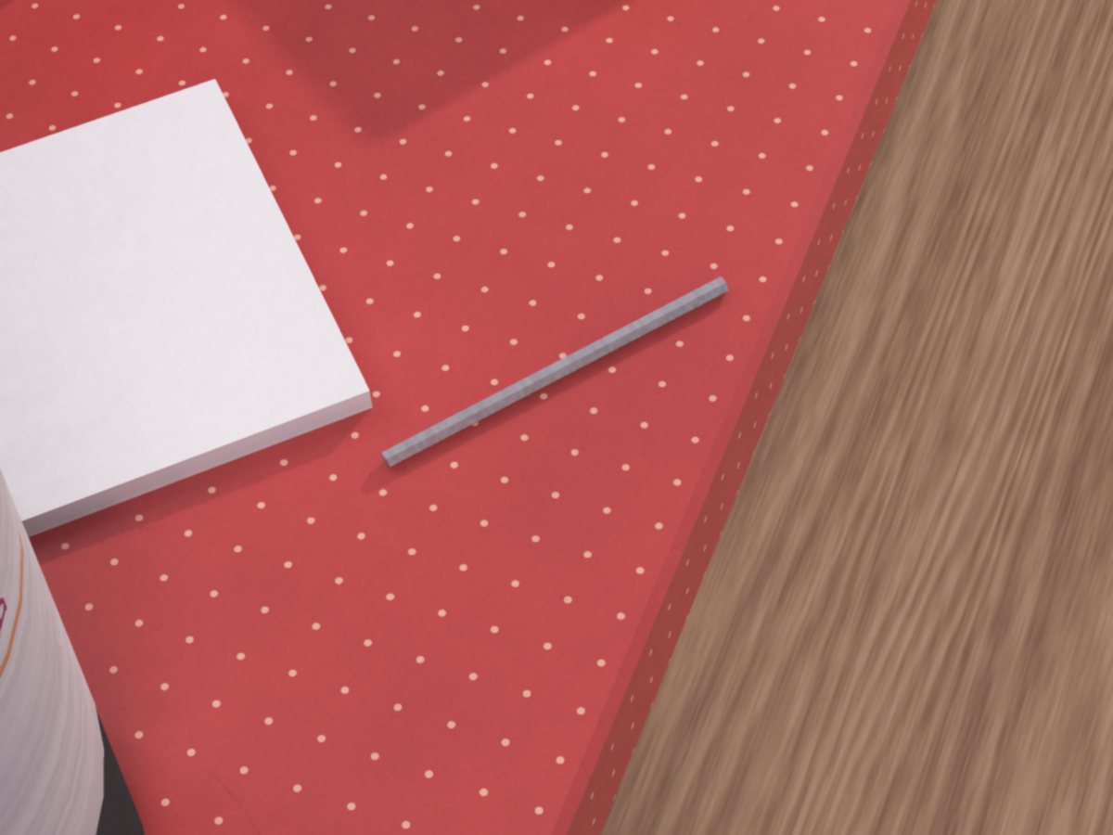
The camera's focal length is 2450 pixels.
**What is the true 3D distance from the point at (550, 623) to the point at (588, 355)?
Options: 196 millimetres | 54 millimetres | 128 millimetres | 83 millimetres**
54 millimetres

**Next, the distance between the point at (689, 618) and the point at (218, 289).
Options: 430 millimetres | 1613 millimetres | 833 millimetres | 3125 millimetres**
833 millimetres

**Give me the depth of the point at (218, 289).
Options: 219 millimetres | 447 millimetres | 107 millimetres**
447 millimetres

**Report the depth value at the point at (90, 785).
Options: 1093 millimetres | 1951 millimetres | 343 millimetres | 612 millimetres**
343 millimetres

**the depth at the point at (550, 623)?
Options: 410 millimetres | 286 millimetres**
410 millimetres

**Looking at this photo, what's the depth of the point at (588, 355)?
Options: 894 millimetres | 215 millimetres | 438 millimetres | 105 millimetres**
438 millimetres

